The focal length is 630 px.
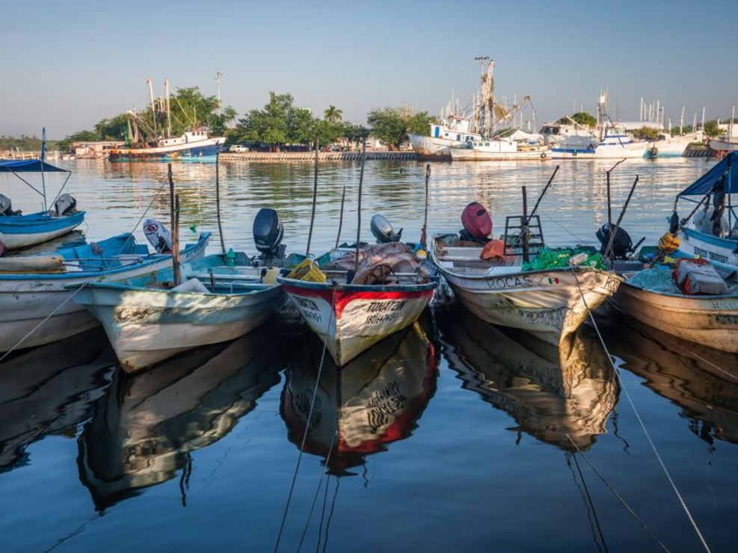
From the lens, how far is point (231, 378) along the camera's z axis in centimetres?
1066

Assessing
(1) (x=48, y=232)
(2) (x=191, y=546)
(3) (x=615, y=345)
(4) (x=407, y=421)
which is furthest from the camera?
(1) (x=48, y=232)

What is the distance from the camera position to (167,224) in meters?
30.5

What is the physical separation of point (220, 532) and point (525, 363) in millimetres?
6449

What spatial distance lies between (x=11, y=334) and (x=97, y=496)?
571 centimetres

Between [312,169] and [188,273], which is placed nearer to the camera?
[188,273]

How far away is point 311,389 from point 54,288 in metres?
5.23

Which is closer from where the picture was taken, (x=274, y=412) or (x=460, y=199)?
(x=274, y=412)

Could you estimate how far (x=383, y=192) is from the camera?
4518 cm

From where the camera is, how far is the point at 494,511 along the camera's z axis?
646cm

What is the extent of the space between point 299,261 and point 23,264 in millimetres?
6065

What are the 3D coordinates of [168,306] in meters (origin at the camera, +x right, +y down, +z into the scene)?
(-3.32, 0.50, 10.42)

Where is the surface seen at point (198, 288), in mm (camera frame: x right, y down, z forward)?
(-3049, 207, 11246)

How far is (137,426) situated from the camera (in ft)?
28.7

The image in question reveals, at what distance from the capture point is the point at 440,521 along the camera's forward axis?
20.7 feet

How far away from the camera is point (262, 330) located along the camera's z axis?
13280 mm

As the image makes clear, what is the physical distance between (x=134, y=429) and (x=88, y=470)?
111cm

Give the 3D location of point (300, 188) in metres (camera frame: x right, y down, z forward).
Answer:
(-5.22, -6.75, 48.15)

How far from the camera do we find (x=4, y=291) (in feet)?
35.4

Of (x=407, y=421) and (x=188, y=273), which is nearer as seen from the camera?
(x=407, y=421)

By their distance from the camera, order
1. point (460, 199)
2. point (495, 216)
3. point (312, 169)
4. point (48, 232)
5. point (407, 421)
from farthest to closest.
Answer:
point (312, 169) > point (460, 199) > point (495, 216) > point (48, 232) > point (407, 421)

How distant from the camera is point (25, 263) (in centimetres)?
1167

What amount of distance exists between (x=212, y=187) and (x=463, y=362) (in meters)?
41.7
